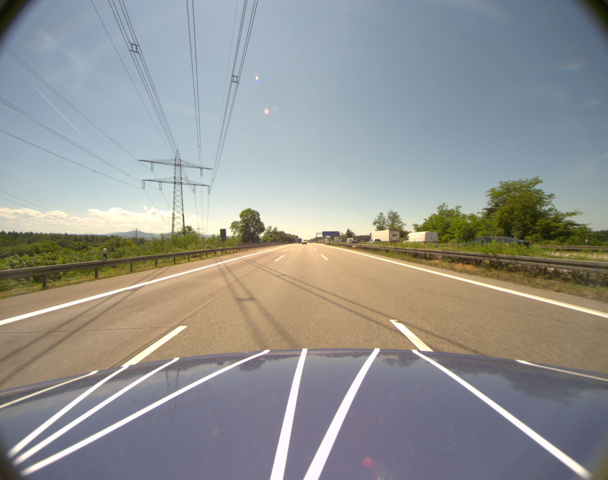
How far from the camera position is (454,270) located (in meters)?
10.1

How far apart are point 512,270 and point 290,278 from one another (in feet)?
28.0

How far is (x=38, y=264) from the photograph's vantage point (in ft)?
36.7

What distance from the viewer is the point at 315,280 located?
8492mm

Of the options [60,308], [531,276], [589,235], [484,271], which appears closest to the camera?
[60,308]

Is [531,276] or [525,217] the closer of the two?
[531,276]

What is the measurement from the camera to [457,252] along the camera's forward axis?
1075cm

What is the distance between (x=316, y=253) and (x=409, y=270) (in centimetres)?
1370

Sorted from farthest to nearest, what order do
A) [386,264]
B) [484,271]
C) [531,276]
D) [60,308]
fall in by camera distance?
[386,264] > [484,271] > [531,276] > [60,308]

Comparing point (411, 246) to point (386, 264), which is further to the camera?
point (411, 246)

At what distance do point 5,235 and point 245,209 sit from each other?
202 feet

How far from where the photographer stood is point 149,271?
12.3m

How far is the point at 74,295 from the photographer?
704cm

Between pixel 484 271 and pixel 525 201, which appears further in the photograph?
pixel 525 201

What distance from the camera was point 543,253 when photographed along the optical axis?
7.40 m

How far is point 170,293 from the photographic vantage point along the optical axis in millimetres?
7052

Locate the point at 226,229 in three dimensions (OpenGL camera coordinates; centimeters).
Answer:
(-1082, 173, -2920)

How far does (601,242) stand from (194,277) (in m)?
37.6

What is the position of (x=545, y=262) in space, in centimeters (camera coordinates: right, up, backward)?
(758, -65, -674)

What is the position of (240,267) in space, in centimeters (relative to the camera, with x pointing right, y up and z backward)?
(-399, -157, -1318)

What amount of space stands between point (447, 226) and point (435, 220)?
2886 mm

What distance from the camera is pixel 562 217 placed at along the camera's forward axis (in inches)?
1042

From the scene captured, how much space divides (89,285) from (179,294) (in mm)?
5185
